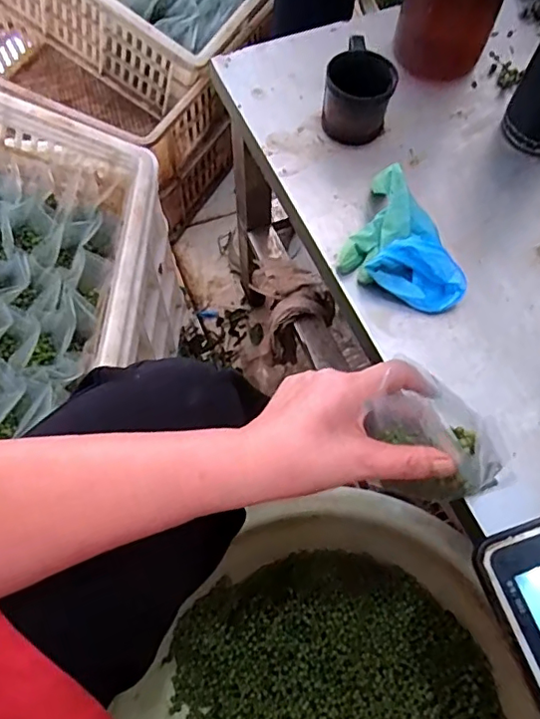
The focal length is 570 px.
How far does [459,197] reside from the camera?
525 mm

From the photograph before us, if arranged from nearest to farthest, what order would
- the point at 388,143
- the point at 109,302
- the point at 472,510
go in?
1. the point at 472,510
2. the point at 388,143
3. the point at 109,302

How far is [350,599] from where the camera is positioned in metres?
0.550

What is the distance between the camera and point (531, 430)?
1.371ft

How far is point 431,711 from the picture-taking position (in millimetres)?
493

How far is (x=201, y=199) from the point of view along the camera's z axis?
1066 mm

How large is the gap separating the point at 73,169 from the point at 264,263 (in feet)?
0.861

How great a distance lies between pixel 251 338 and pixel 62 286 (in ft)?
1.304

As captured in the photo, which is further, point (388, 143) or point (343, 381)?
point (388, 143)

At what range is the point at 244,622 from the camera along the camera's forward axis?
548mm

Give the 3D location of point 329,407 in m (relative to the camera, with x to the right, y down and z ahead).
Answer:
(0.034, 0.028, 0.329)

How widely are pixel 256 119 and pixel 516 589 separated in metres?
0.447

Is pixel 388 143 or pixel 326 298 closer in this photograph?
pixel 388 143

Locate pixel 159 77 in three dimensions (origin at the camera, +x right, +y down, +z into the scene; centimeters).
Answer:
(-17.2, -44.0, 88.6)

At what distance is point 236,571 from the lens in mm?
571

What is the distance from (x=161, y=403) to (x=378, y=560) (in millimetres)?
310

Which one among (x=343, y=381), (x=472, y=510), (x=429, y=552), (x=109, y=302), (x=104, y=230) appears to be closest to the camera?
(x=343, y=381)

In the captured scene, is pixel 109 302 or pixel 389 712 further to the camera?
pixel 109 302

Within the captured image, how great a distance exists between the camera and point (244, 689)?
525 mm

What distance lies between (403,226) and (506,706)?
0.423m

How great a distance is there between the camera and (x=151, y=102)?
37.38 inches

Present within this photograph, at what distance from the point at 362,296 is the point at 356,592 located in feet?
0.956

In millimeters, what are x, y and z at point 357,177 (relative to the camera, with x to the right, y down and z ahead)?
(80, -167, 523)
